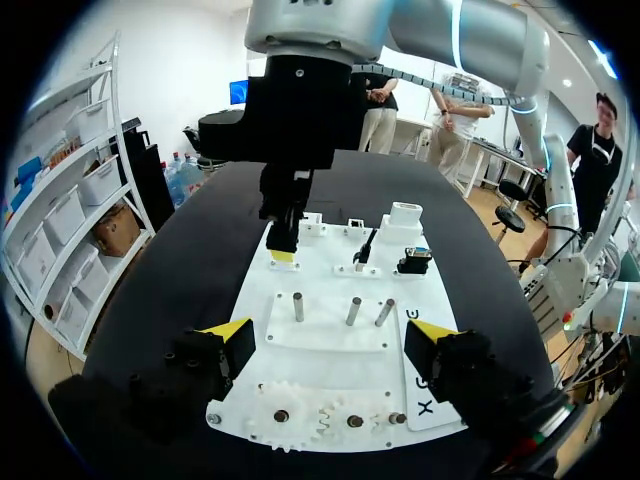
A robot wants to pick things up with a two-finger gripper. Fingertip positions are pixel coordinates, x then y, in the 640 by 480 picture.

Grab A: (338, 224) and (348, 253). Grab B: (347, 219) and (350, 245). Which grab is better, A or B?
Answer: B

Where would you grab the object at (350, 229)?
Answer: [[347, 219], [361, 246]]

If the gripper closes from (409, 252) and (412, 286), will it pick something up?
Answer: Yes

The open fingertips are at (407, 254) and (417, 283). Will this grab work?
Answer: Yes

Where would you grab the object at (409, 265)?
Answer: [[393, 267], [430, 269]]

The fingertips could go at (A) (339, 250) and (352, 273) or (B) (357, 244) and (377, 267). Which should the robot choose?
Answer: B

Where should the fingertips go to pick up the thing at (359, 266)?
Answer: [[358, 245], [375, 266]]

